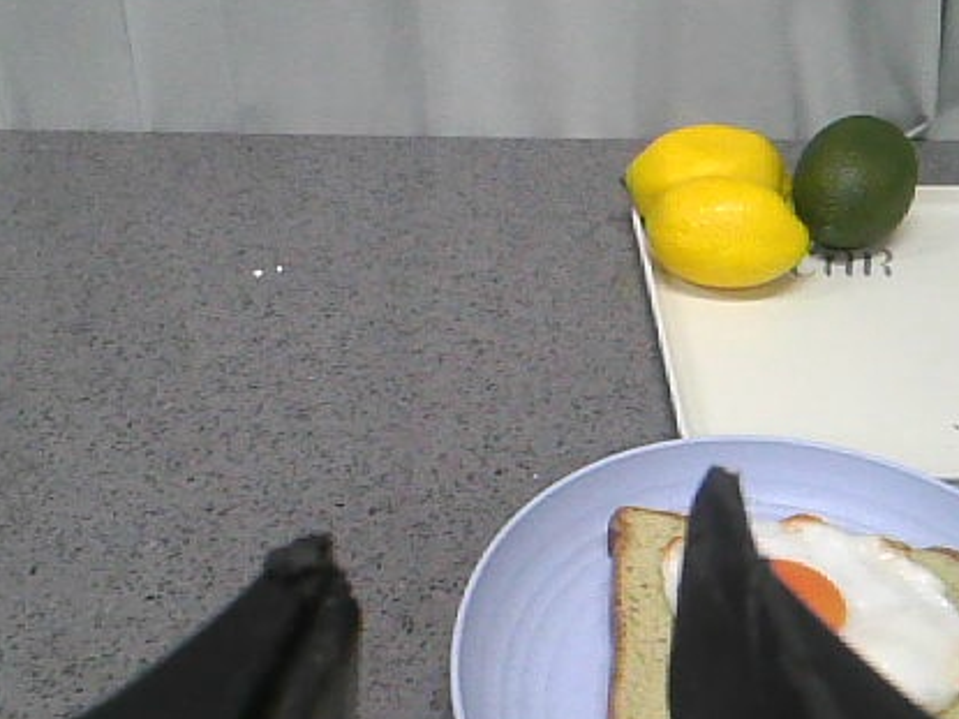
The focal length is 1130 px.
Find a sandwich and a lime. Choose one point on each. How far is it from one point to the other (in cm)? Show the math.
Sandwich: at (893, 611), depth ~ 37.6 cm
Lime: at (856, 179), depth ~ 60.6 cm
Offset in the image plane ~ 18.7 cm
Depth offset = 60.6 - 37.6 = 23.0 cm
Distance = sqrt(offset in the image plane**2 + depth offset**2) = sqrt(18.7**2 + 23.0**2) = 29.6 cm
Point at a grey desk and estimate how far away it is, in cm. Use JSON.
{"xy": [144, 391], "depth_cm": 52.0}
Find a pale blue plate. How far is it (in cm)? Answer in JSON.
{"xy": [534, 717], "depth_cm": 36.6}
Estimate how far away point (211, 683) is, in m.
0.084
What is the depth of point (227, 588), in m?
0.424
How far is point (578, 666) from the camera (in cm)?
39.0
